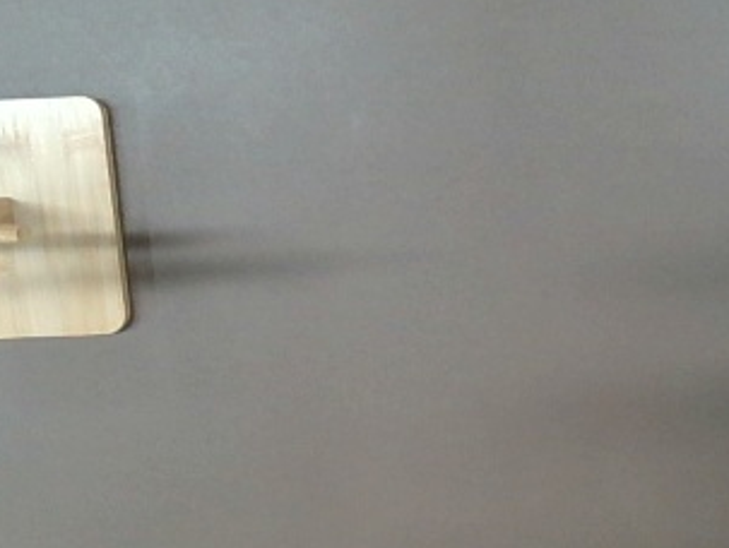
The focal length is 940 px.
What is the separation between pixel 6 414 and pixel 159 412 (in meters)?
0.111

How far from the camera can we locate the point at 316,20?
63.2 cm

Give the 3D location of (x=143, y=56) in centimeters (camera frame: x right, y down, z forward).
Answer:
(-14.4, -14.2, 64.5)

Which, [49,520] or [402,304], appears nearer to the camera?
[402,304]

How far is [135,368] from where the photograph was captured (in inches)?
26.57

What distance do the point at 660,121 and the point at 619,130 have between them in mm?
28

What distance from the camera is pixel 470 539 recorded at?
67.2 cm

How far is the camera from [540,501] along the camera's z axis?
0.664 meters

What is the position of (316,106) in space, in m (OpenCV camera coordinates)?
(-0.031, -0.110, 0.640)

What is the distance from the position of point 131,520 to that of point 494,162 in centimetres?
36.9

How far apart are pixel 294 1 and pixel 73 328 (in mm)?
268

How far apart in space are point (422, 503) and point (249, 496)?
127mm

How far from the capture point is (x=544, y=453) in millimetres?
659

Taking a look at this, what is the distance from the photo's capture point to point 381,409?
664 mm

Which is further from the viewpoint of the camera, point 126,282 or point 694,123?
point 126,282

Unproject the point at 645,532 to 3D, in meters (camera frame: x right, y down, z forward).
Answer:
(0.208, 0.191, 0.660)

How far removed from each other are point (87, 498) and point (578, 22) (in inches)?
18.97

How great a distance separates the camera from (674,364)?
642 mm

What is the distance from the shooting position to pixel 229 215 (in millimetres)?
654

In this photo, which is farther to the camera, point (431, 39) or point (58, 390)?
point (58, 390)

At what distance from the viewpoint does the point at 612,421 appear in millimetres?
651
